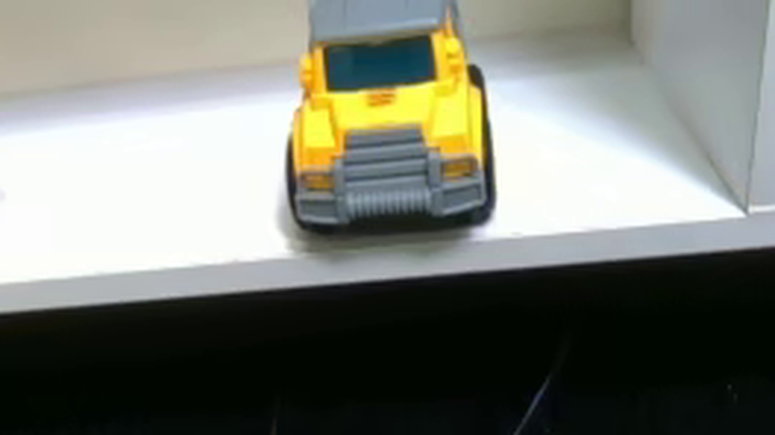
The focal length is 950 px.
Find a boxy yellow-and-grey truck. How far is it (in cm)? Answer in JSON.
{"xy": [388, 136], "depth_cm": 26.5}
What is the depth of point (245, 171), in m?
0.355
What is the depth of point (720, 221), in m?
0.281
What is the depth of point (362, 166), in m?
0.267
